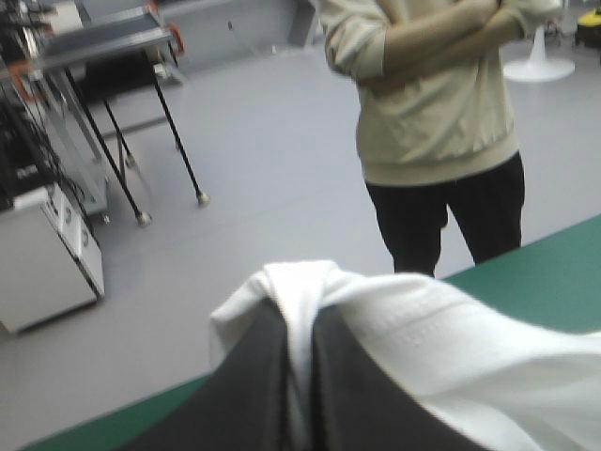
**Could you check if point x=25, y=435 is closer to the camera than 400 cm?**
Yes

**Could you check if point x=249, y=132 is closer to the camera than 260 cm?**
No

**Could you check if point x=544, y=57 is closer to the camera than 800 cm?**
Yes

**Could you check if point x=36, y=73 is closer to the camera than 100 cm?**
No

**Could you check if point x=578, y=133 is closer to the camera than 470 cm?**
Yes

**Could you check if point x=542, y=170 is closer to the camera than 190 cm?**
No

